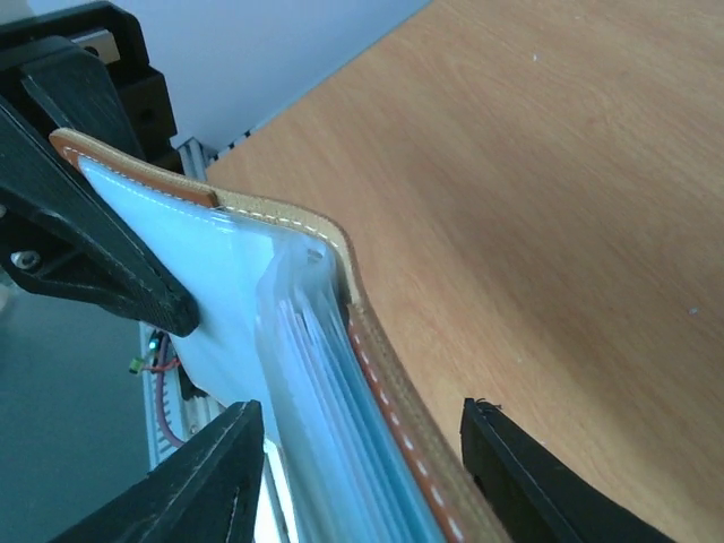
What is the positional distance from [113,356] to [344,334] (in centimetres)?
53.3

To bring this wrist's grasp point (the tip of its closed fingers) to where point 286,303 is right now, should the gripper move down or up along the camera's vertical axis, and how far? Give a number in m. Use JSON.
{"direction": "up", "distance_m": 0.028}

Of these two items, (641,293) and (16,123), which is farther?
(641,293)

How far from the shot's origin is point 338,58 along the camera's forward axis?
660mm

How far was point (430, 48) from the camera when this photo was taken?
53.2cm

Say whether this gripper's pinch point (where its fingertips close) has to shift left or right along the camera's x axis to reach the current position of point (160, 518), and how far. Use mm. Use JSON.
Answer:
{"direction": "left", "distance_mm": 25}

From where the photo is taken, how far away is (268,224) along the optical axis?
0.078 meters

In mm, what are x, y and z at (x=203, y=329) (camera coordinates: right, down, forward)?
(-41, 16, 118)

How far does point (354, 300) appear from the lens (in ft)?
0.235

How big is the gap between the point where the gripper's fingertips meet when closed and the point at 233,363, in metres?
0.044

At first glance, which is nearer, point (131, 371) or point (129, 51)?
point (129, 51)

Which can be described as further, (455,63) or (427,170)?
(455,63)

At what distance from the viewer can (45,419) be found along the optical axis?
1.682 ft

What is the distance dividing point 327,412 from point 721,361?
304 mm

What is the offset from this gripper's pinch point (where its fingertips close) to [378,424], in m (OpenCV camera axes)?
(0.002, -0.012, -0.033)

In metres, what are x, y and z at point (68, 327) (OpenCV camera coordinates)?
(-0.382, 0.078, 0.579)

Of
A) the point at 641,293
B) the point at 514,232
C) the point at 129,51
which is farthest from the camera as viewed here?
the point at 514,232

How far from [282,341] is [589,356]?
0.940 ft

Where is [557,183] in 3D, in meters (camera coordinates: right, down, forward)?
(0.166, -0.071, 0.372)

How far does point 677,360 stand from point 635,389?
32 mm

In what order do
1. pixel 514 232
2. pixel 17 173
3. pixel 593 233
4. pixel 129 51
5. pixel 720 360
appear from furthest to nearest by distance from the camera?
1. pixel 514 232
2. pixel 593 233
3. pixel 720 360
4. pixel 129 51
5. pixel 17 173

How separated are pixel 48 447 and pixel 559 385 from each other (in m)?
0.530

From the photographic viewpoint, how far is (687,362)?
0.274 metres

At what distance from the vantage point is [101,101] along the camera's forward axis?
12.0cm

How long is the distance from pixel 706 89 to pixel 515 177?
159 mm

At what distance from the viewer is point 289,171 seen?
0.537 m

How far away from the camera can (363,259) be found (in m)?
0.424
